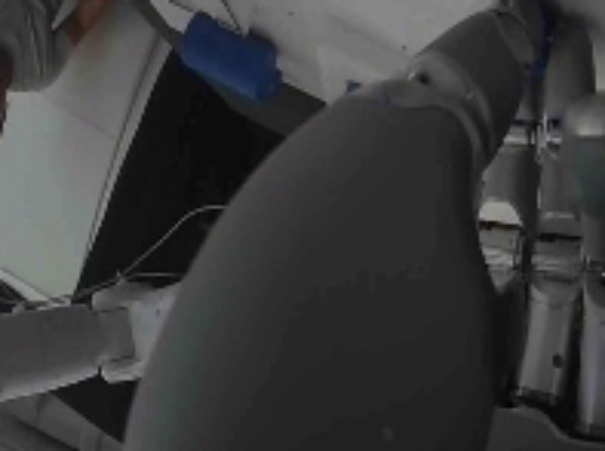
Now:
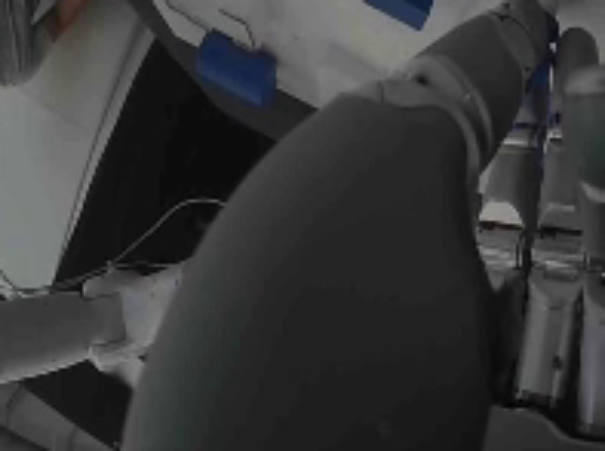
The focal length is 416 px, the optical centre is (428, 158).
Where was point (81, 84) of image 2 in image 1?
[103, 88]
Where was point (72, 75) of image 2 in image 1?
[94, 79]
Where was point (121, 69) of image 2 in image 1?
[143, 72]
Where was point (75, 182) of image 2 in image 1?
[98, 187]
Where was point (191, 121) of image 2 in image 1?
[215, 123]
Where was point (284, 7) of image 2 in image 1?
out of view
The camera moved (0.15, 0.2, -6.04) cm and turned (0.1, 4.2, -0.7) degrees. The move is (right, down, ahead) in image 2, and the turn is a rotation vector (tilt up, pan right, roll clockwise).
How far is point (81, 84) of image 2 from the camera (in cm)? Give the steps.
In image 1: (103, 88)
Lens distortion: too large to triangulate
Depth by eye ≈ 128.3 cm
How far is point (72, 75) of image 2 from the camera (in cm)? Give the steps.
In image 1: (94, 79)
Lens distortion: too large to triangulate
Depth by eye ≈ 126.9 cm
